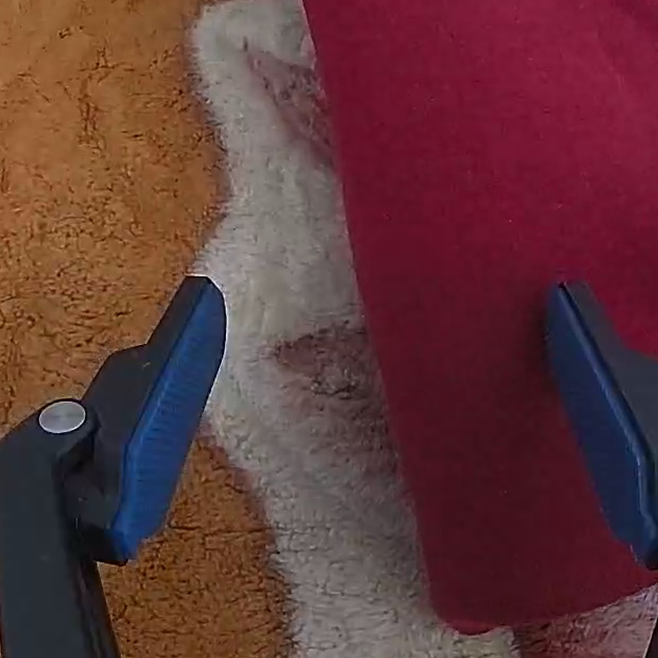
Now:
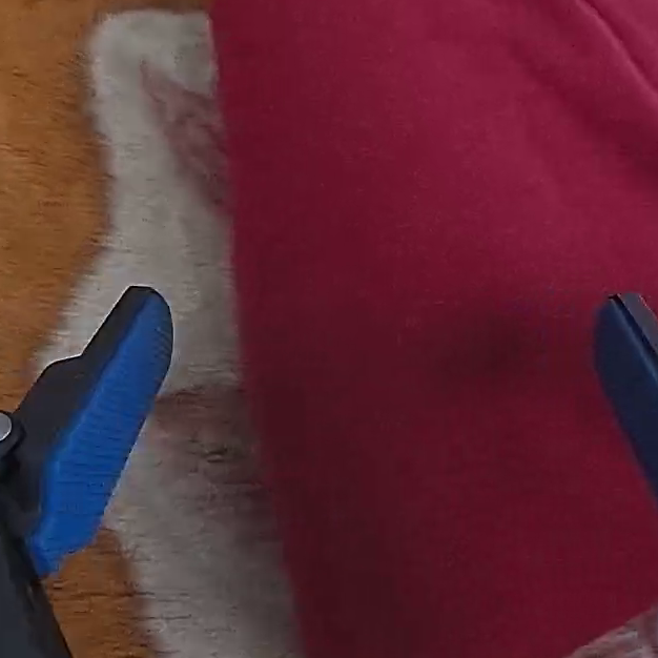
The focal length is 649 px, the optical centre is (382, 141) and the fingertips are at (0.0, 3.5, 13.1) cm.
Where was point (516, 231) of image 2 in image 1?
[604, 145]
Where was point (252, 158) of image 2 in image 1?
[347, 118]
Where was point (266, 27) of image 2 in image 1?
out of view
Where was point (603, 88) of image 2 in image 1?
out of view
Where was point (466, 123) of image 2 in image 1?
[548, 60]
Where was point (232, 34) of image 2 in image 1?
[319, 7]
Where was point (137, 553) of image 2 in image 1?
[267, 490]
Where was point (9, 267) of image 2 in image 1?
[136, 239]
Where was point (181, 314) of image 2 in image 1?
[304, 266]
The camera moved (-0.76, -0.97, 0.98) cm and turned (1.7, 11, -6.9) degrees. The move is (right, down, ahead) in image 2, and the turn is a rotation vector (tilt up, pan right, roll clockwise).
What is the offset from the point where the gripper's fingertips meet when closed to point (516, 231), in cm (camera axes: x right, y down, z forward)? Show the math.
Same point in image 1: (604, 145)
Lens distortion: too large to triangulate
Estimated depth ≈ 14.3 cm
Right of the camera = (x - centre x) × depth / focal length = (516 - 382) × 14.3 / 649 = 3.0 cm
Down from the camera = (y - centre y) × depth / focal length = (231 - 141) × 14.3 / 649 = 2.0 cm
Offset = (right, down, depth) - fingertips = (3.0, 2.0, 14.3) - (0.0, 3.5, 13.1) = (3.0, -1.5, 1.2) cm
Is that point where the fingertips would close? no
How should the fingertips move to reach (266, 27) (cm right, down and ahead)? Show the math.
Same point in image 1: out of view, so can't triangulate
Estimated depth ≈ 16.3 cm
Right of the camera = (x - centre x) × depth / focal length = (266 - 382) × 16.3 / 649 = -2.9 cm
Down from the camera = (y - centre y) × depth / focal length = (27 - 141) × 16.3 / 649 = -2.9 cm
Offset = (right, down, depth) - fingertips = (-2.9, -2.9, 16.3) - (0.0, 3.5, 13.1) = (-2.9, -6.4, 3.2) cm
Is that point where the fingertips would close? no
